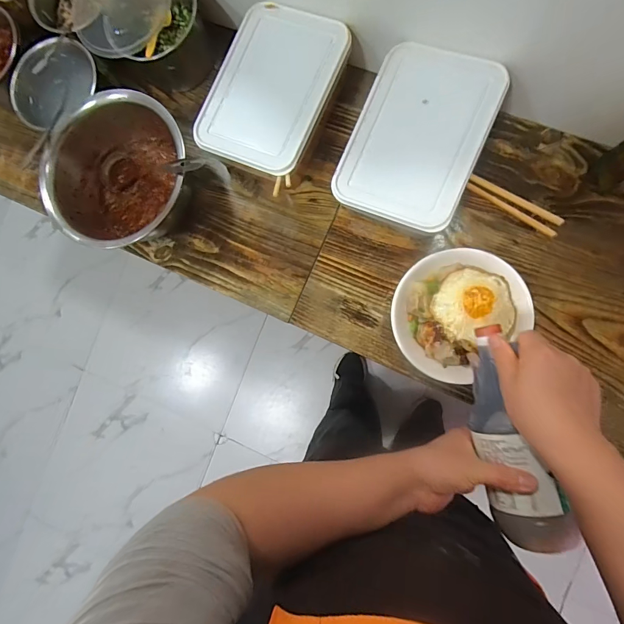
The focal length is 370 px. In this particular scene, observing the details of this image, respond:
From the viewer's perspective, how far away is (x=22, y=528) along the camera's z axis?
1.28m

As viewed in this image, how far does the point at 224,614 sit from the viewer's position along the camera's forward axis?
0.690 feet

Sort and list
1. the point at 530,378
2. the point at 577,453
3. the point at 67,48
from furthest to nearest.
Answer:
the point at 67,48 → the point at 530,378 → the point at 577,453

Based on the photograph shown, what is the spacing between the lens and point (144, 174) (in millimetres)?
570

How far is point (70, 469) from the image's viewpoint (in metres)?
1.28

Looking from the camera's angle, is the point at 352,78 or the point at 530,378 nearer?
the point at 530,378

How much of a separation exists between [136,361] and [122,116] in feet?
3.11

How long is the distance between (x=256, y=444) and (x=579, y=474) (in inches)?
41.72

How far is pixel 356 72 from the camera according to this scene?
0.54 metres

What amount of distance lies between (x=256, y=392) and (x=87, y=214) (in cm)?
81.0

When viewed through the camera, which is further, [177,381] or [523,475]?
[177,381]

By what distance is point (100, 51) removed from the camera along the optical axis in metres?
0.51

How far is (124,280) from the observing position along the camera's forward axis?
1241 mm

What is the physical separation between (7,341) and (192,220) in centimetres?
121.6

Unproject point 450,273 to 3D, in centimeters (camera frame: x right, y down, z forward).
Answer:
(17.1, -4.7, 45.4)

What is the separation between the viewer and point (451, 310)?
1.447 feet

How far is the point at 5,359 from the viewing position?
1325 millimetres

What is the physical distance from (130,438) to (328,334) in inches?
41.67

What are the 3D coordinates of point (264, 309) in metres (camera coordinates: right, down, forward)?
(-0.070, -0.004, 0.540)

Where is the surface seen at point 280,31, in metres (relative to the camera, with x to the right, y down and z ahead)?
(-0.042, -0.368, 0.482)

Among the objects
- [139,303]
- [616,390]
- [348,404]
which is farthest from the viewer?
[139,303]

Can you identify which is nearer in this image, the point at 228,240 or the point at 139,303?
the point at 228,240

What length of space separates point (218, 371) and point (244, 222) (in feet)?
2.67
